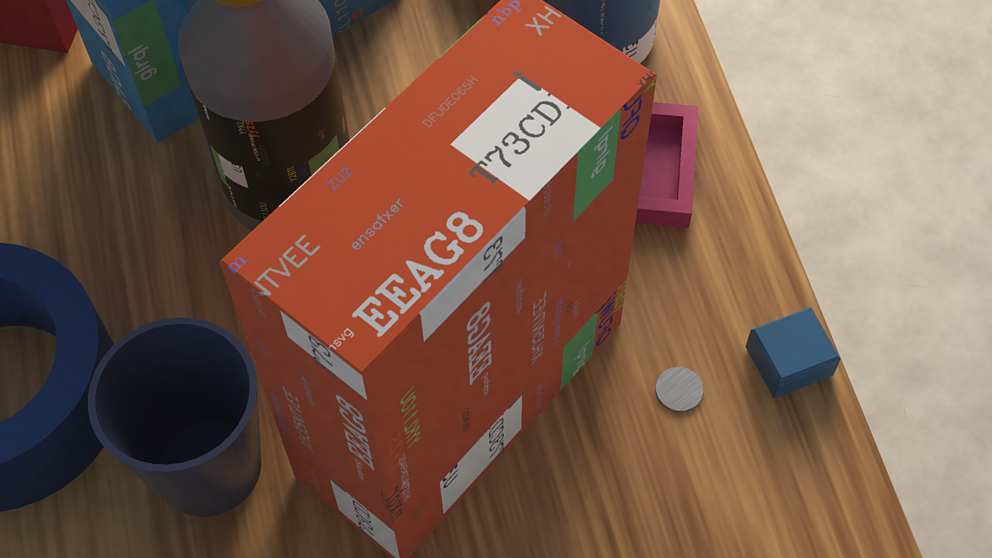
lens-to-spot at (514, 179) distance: 19.8 in
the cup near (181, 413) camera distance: 26.0 in
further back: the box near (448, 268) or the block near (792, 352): The block
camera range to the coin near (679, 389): 26.7 in
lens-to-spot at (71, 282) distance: 25.8 in
